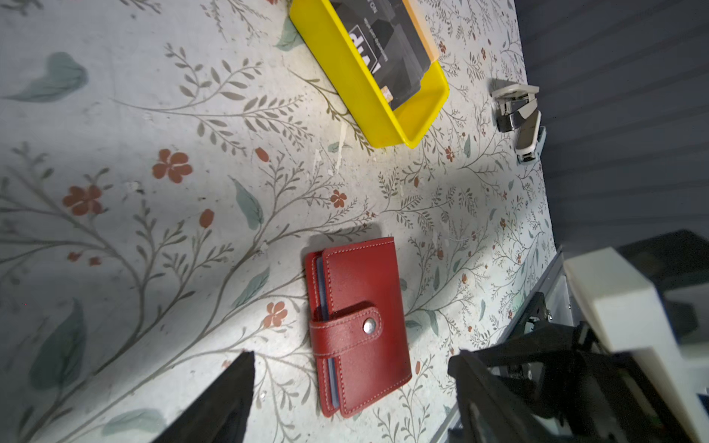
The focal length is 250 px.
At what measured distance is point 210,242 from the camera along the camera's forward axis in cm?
13.6

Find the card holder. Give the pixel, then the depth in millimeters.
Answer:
(358, 324), 165 millimeters

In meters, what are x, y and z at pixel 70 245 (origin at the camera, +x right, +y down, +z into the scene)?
(-0.118, 0.010, 0.103)

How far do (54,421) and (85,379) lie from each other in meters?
0.014

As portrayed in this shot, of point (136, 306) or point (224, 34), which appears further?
point (224, 34)

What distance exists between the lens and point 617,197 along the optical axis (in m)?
0.506

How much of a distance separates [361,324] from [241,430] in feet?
0.303

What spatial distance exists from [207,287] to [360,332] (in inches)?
3.73

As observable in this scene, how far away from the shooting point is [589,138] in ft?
1.690

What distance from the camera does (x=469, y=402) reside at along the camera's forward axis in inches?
3.27

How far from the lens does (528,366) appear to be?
0.167 meters

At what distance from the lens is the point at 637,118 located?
463 millimetres

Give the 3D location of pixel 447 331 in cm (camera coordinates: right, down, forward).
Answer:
(10.1, 11.1, 27.3)

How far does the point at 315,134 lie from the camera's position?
0.184m

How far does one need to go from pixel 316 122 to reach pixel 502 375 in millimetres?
219

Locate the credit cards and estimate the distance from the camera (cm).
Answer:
[387,40], 17.7 cm

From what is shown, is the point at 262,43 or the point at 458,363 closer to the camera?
the point at 458,363

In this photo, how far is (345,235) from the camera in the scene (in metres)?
0.195

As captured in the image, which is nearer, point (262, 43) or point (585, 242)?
point (262, 43)
